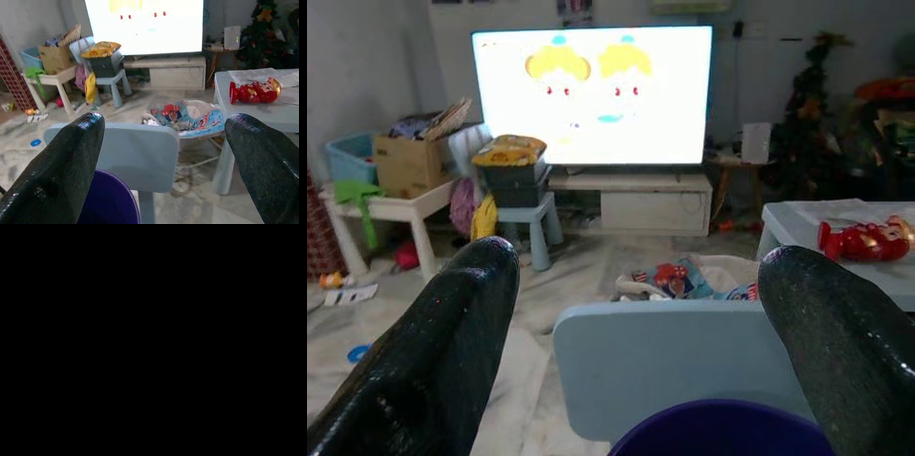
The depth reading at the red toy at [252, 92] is 75.3 centimetres.
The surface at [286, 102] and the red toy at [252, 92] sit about 14.8 centimetres from each other.
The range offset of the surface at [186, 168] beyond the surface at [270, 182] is 104.8 centimetres.
